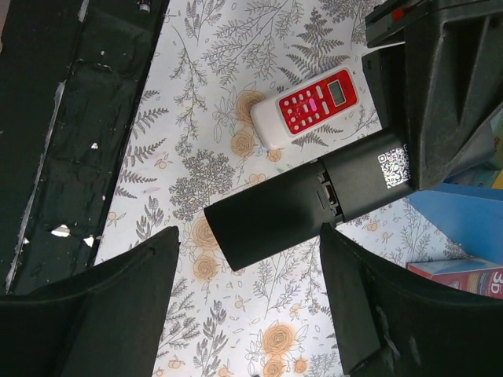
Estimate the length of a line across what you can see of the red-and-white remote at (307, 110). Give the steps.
True size ≈ 5.1 cm
Endpoints: (296, 86), (315, 128)
Size in the image = sqrt((315 - 296)^2 + (128 - 86)^2) = 46 px
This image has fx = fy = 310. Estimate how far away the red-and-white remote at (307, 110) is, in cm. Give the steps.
Depth = focal length * true size / size in the image = 310 * 5.1 / 46 = 34.4 cm
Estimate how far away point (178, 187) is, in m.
0.33
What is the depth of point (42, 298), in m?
0.06
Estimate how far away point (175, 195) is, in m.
0.33
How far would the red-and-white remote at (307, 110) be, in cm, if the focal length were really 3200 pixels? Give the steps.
Depth = focal length * true size / size in the image = 3200 * 5.1 / 46 = 354.8 cm
